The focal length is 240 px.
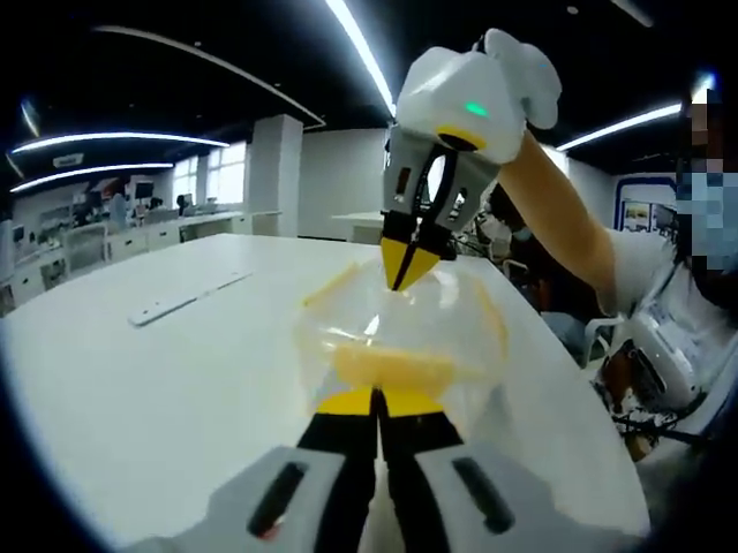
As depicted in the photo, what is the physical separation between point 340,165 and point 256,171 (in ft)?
5.91

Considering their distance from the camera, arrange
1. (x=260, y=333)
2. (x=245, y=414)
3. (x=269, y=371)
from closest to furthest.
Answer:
(x=245, y=414) → (x=269, y=371) → (x=260, y=333)

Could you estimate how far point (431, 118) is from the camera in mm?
94

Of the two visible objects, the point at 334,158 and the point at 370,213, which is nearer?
the point at 370,213

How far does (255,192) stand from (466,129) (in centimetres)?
474.5

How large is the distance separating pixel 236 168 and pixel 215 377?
246.36 inches

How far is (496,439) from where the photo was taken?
134mm

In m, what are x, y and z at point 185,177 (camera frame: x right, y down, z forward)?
(-5.347, -2.764, 4.871)

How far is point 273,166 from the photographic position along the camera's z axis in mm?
3804

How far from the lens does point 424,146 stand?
14.8cm

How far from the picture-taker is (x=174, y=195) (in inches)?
193.59

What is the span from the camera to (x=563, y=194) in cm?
19.4

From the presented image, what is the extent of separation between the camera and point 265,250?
688 mm

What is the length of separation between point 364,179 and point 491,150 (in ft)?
16.70

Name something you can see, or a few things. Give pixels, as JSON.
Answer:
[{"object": "clear storage box", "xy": [398, 335]}]

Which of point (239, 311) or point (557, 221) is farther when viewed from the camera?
point (239, 311)

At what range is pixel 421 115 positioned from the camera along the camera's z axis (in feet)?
0.32

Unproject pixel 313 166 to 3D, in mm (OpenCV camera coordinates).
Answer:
(-1373, -2433, 4897)
